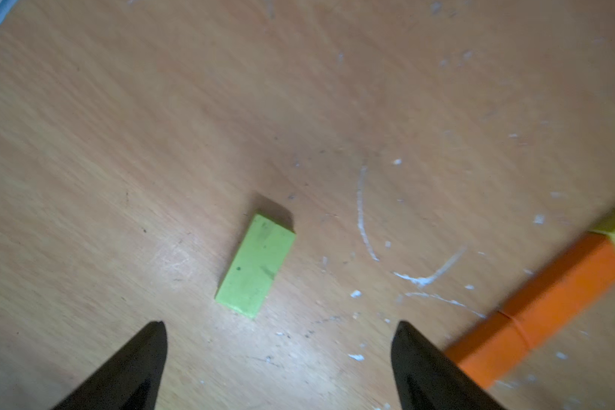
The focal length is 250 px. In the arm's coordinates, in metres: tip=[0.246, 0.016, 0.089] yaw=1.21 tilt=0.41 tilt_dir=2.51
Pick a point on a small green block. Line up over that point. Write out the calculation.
Small green block: pixel (268, 240)
Going straight down, the gripper lands at: (260, 264)
Gap right in the picture ≈ 0.006 m
Gap up in the picture ≈ 0.015 m
Picture right, in the arm's axes = (cos(yaw), sin(yaw)) = (cos(1.21), sin(1.21)) = (0.353, 0.936)
Picture up, in the arm's axes = (-sin(yaw), cos(yaw)) = (-0.936, 0.353)
Move = gap right · picture right + gap up · picture up = 0.006 · (0.353, 0.936) + 0.015 · (-0.936, 0.353) = (-0.012, 0.011) m
Target = tip + move = (0.246, 0.016) + (-0.012, 0.011) = (0.234, 0.027) m
Length of the move = √((-0.012)² + 0.011²) = 0.016 m
Lined up before the move (within 0.02 m)? 0.016 < 0.02, so yes
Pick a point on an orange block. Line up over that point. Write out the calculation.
Orange block: pixel (493, 347)
Going straight down, the gripper lands at: (260, 264)
Gap right in the picture ≈ 0.170 m
Gap up in the picture ≈ -0.065 m
Picture right, in the arm's axes = (cos(yaw), sin(yaw)) = (cos(1.21), sin(1.21)) = (0.353, 0.936)
Picture up, in the arm's axes = (-sin(yaw), cos(yaw)) = (-0.936, 0.353)
Move = gap right · picture right + gap up · picture up = 0.170 · (0.353, 0.936) + (-0.065) · (-0.936, 0.353) = (0.121, 0.136) m
Target = tip + move = (0.246, 0.016) + (0.121, 0.136) = (0.367, 0.152) m
Length of the move = √(0.121² + 0.136²) = 0.182 m
Lined up before the move (within 0.02 m)? 0.182 ≥ 0.02, so no
